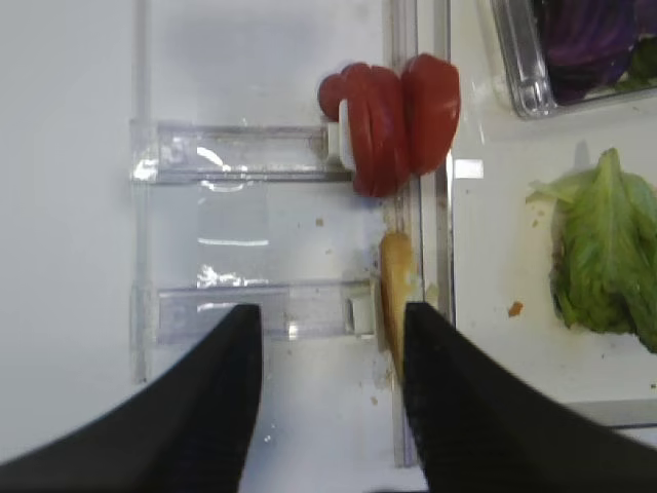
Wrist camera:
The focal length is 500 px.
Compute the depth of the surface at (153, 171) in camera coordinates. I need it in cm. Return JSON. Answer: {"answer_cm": 32}
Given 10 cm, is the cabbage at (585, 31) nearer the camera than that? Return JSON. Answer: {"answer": false}
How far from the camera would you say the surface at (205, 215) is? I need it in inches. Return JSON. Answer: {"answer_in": 13}
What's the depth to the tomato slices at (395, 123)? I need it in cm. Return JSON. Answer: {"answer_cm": 28}
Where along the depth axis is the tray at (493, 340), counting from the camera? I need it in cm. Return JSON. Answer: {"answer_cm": 34}
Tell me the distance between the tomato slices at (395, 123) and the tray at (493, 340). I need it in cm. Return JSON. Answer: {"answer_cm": 16}
